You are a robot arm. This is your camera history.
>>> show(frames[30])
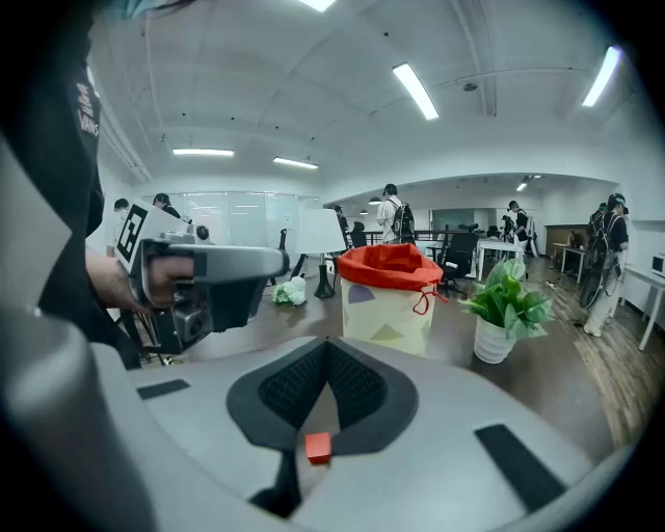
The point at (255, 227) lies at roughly 408 cm from the camera.
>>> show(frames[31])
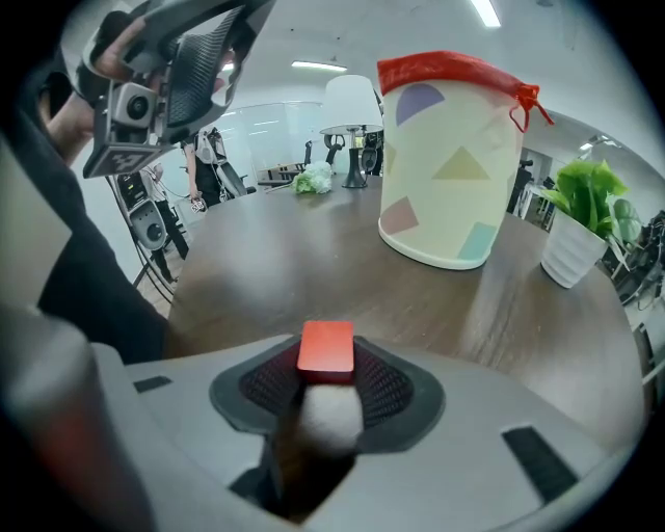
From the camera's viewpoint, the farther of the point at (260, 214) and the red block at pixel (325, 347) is the point at (260, 214).
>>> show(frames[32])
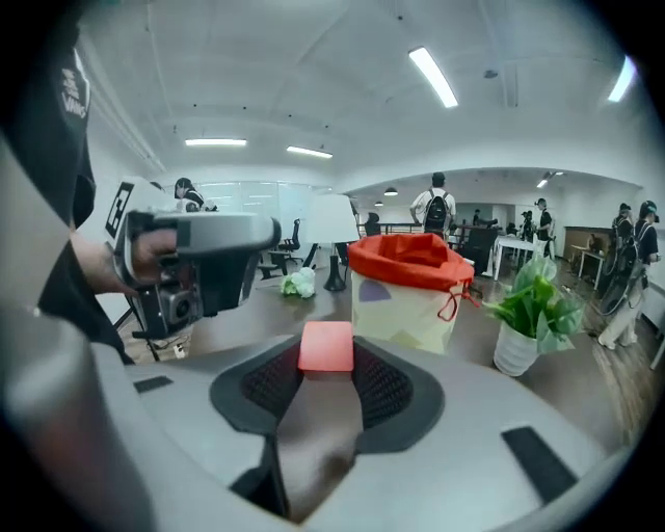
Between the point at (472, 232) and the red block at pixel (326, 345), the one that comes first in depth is the red block at pixel (326, 345).
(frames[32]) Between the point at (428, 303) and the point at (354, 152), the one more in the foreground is the point at (428, 303).
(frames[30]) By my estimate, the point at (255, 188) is 399 cm from the camera.
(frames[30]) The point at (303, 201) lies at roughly 492 cm from the camera.
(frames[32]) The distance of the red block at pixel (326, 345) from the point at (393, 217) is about 533 cm.
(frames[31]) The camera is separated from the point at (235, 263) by 20 cm.
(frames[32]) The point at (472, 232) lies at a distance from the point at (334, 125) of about 394 cm.
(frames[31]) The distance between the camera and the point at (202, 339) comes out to 11 cm.
